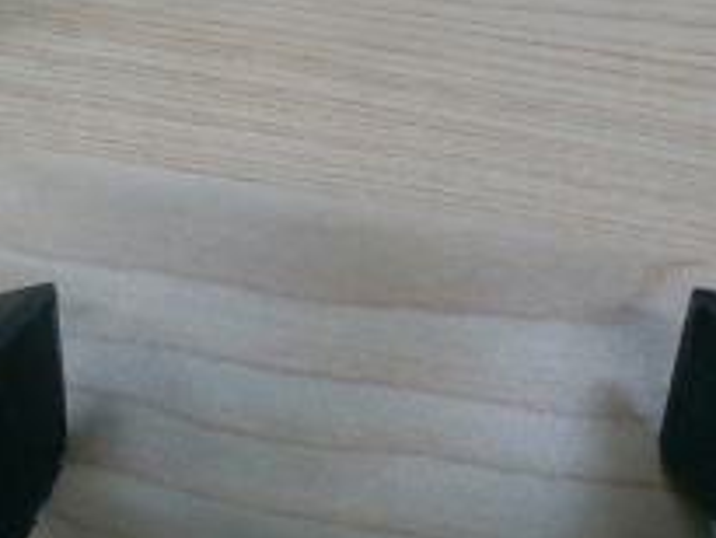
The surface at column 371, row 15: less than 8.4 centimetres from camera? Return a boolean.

false

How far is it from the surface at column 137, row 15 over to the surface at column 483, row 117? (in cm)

about 6.5 centimetres

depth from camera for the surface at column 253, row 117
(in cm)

about 12.9 centimetres

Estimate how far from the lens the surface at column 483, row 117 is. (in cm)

about 13.2 centimetres

